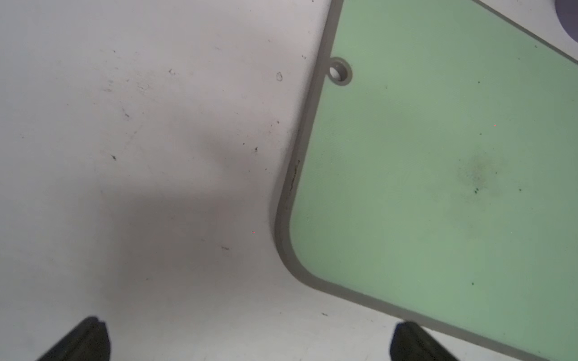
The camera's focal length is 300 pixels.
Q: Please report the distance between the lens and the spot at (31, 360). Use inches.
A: ~4.6in
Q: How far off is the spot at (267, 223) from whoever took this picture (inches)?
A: ~6.4in
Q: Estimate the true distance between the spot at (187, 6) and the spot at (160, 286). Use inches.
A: ~5.7in
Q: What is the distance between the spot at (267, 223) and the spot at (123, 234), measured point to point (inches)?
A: ~2.8in
